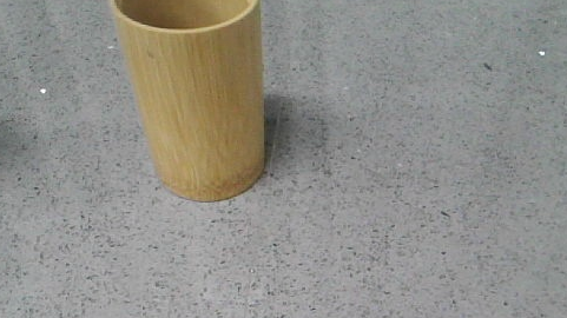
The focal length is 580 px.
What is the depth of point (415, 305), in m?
0.346
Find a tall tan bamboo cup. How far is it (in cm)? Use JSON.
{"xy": [170, 14], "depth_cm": 35.9}
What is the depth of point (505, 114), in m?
0.454
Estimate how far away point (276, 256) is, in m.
0.367
